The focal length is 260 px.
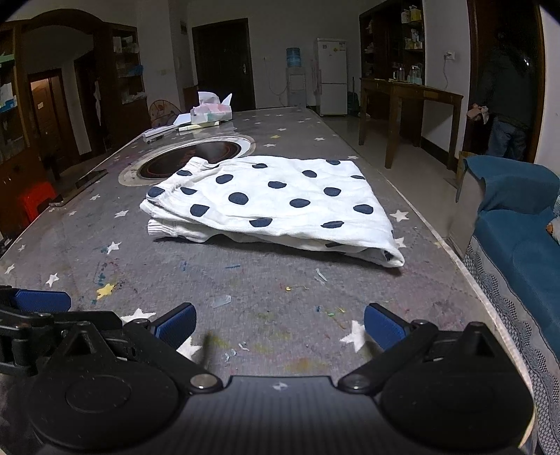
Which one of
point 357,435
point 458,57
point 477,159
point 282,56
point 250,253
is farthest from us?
point 282,56

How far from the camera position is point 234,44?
3.70 metres

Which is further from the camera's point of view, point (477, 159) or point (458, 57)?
point (458, 57)

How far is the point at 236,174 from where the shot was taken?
303 millimetres

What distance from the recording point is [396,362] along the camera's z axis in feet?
0.20

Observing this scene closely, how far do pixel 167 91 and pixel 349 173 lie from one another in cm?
431.2

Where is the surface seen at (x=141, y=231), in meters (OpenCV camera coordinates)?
(-0.168, -0.013, 0.286)

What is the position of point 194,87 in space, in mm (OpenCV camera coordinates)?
(-1490, -2712, 3806)

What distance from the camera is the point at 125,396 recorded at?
43mm

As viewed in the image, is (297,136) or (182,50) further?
(182,50)

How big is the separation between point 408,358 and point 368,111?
4834mm

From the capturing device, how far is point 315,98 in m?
4.20

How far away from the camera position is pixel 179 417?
42 millimetres

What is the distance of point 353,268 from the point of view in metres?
0.21

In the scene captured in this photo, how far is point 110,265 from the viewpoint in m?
0.24

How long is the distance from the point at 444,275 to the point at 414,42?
3.50 metres

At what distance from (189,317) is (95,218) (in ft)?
1.07

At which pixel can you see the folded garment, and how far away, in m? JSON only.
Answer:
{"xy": [277, 203], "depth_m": 0.258}
